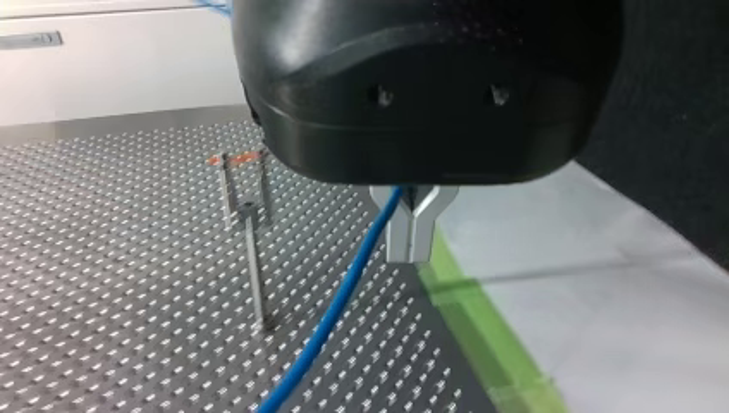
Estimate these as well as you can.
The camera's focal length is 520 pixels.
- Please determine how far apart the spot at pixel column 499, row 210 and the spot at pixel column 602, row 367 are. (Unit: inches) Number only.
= 8.9
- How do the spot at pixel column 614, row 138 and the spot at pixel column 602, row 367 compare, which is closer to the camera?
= spot at pixel column 602, row 367
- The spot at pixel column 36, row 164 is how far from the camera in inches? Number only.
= 25.4
